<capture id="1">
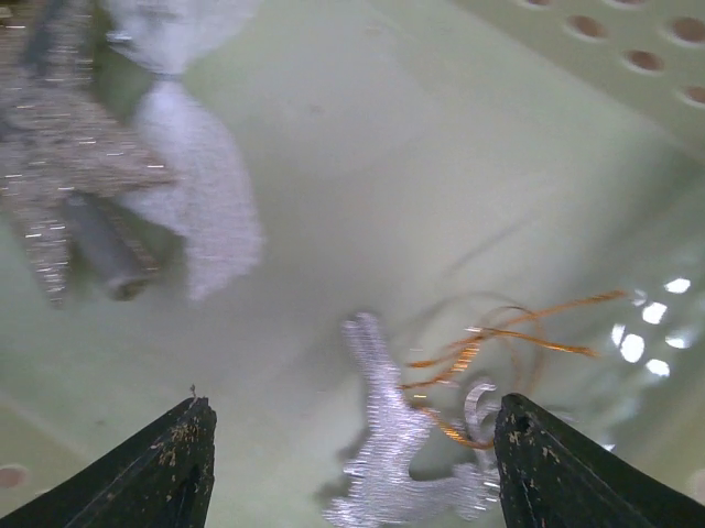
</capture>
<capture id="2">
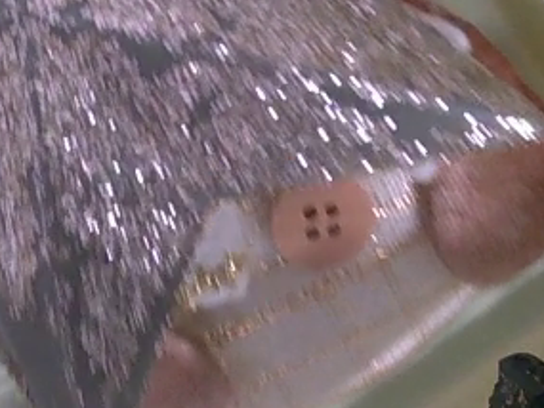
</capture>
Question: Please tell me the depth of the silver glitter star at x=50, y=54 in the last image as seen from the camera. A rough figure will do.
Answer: 7 cm

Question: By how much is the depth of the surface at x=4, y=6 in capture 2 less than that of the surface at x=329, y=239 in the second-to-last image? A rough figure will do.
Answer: 6 cm

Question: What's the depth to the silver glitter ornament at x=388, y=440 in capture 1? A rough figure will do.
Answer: 14 cm

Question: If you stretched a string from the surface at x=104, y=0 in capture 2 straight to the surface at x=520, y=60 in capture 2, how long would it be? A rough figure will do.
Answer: 8 cm

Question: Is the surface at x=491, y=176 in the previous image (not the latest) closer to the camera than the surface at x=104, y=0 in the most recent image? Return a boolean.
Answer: false

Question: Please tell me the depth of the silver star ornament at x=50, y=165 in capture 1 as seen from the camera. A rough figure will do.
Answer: 12 cm

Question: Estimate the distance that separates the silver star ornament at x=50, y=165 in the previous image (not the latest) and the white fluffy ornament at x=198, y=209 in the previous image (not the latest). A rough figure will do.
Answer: 4 cm

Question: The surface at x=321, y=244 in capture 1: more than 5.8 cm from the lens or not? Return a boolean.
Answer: true

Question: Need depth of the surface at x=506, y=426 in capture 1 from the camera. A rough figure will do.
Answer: 9 cm

